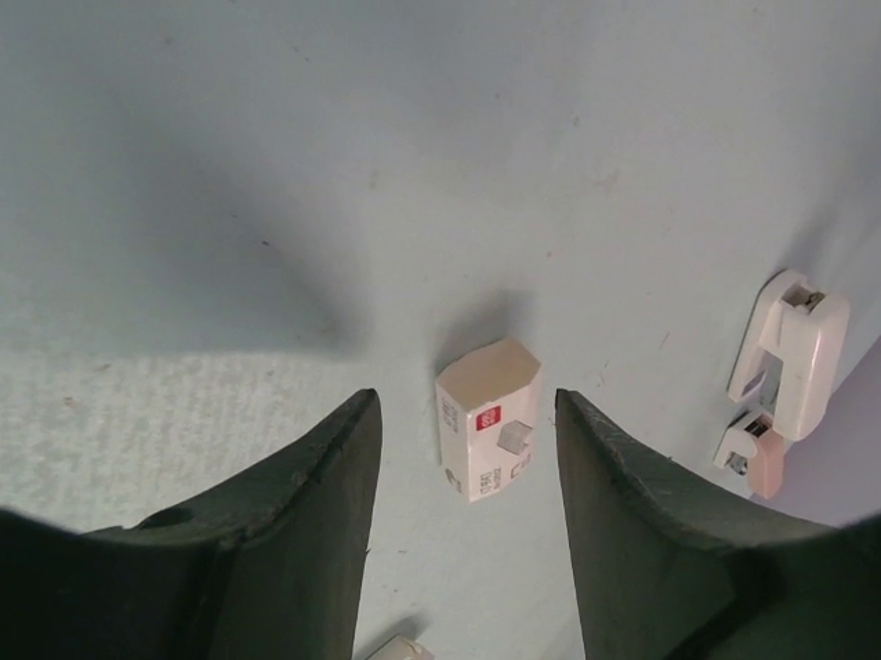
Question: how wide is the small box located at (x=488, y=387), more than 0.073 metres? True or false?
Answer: false

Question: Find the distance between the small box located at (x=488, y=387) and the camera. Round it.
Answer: Somewhere near 7 inches.

